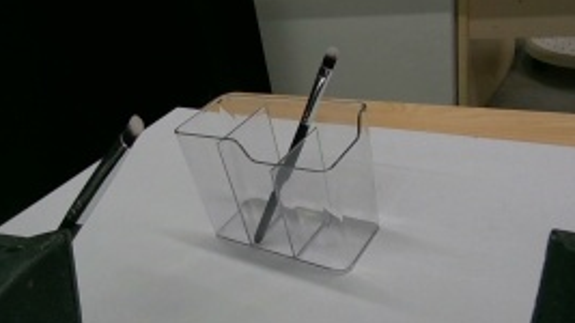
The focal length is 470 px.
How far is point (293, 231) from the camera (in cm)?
32.9
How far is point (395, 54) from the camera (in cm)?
149.2
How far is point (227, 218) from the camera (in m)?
0.371
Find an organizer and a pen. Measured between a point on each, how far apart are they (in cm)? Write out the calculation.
Organizer: pixel (315, 177), depth ≈ 28.3 cm
Pen: pixel (324, 69), depth ≈ 30.8 cm
Offset in the image plane ≈ 7.4 cm
Depth offset = 30.8 - 28.3 = 2.5 cm
Total distance = √(offset in the image plane² + depth offset²) = √(7.4² + 2.5²) = 7.8 cm
